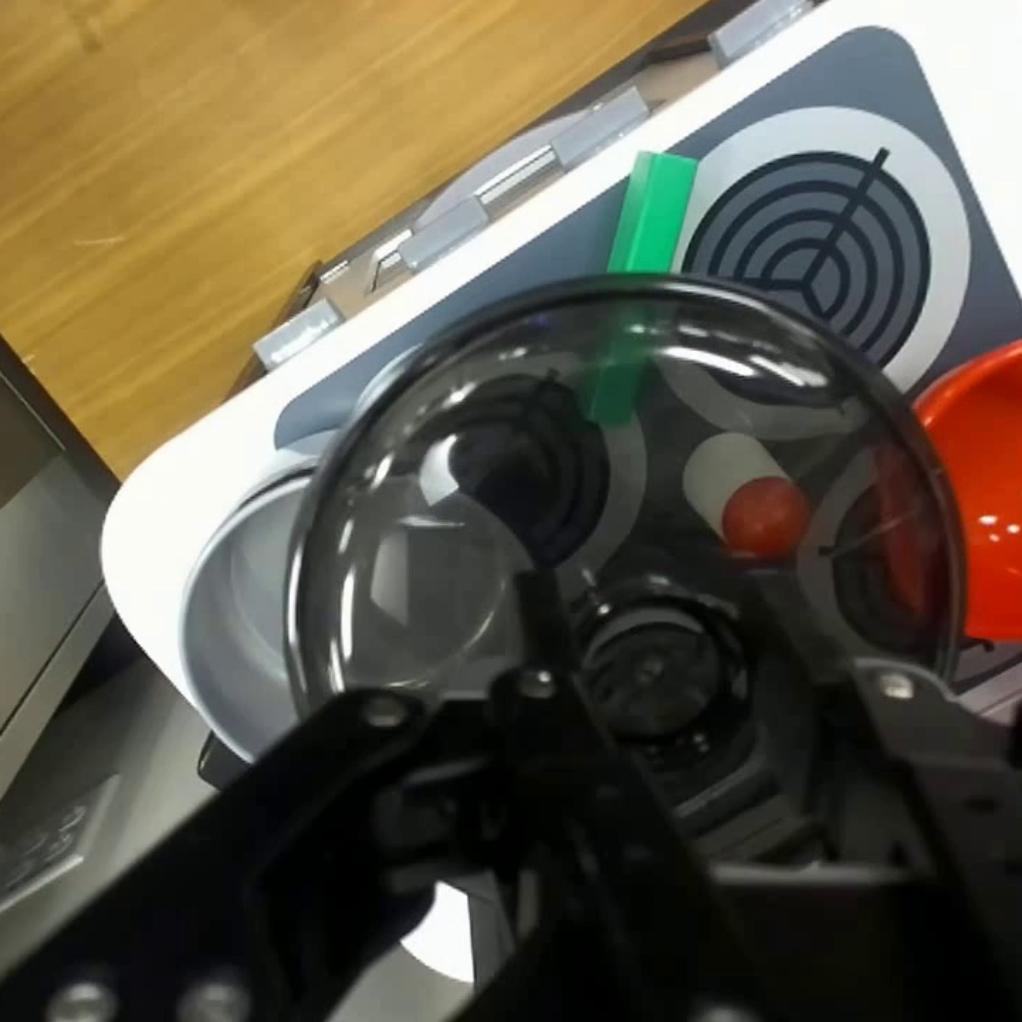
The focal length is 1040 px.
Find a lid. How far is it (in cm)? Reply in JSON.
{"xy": [682, 548], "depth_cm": 18.7}
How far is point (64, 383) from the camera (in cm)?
90.9
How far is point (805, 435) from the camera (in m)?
0.18
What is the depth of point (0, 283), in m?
0.86
